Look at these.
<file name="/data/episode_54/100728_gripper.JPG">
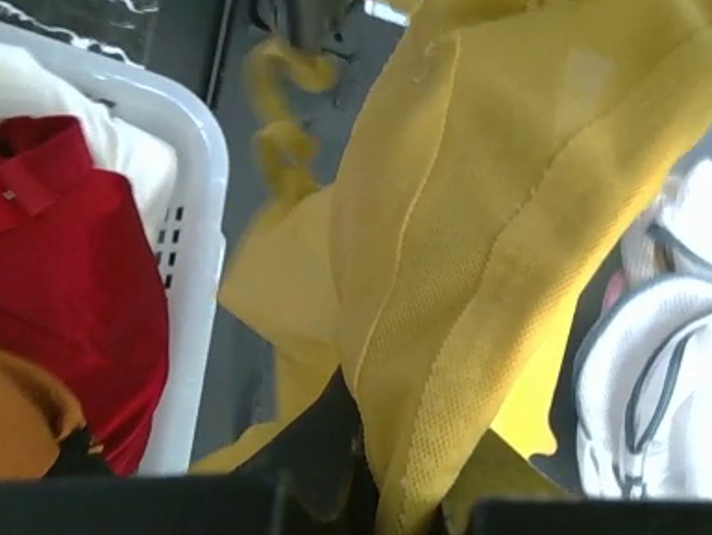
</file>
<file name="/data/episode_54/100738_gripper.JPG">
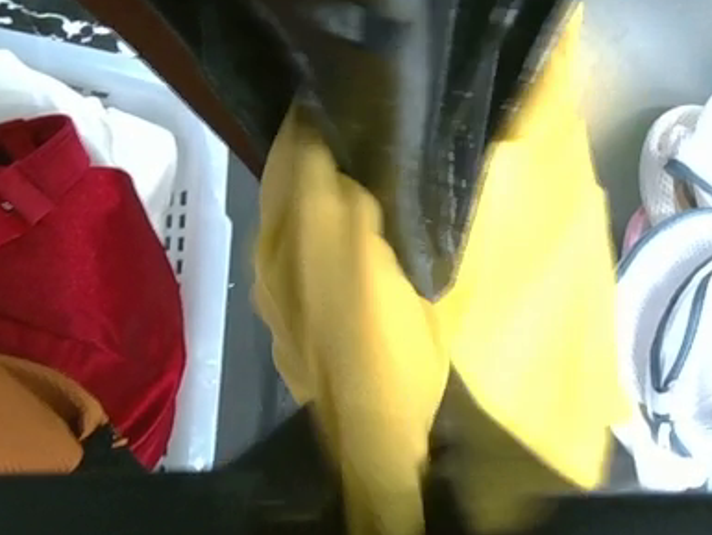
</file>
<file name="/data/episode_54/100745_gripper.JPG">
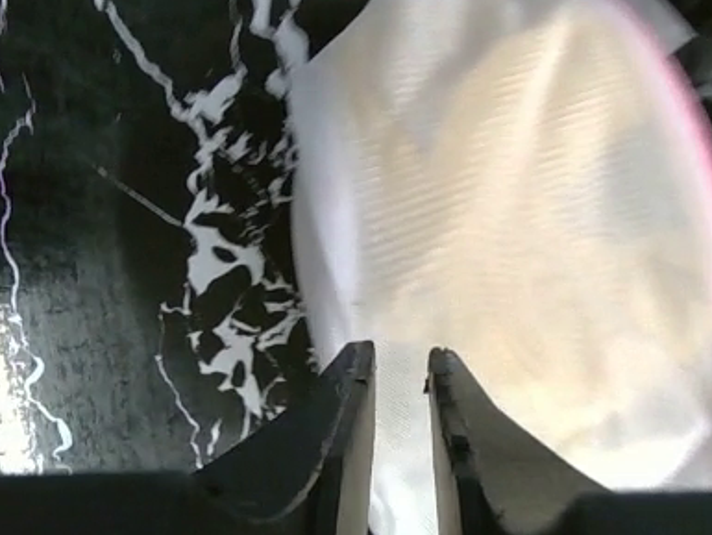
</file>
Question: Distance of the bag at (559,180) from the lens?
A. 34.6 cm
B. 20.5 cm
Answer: B

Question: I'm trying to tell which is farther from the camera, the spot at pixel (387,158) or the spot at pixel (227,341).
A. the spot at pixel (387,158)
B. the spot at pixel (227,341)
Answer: B

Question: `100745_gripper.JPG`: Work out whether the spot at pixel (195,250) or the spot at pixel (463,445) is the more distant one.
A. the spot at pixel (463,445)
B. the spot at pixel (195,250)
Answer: B

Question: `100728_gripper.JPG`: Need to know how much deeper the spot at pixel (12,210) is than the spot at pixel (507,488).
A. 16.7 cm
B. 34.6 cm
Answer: A

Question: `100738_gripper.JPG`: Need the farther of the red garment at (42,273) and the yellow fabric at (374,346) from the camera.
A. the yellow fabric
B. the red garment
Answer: B

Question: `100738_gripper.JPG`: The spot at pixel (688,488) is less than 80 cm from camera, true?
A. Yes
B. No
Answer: A

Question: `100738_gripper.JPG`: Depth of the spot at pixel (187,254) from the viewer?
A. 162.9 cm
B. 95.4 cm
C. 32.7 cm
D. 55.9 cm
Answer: C

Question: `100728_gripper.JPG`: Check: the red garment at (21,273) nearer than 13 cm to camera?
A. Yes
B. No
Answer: B

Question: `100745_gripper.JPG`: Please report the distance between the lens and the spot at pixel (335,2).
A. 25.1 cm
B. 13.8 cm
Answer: A

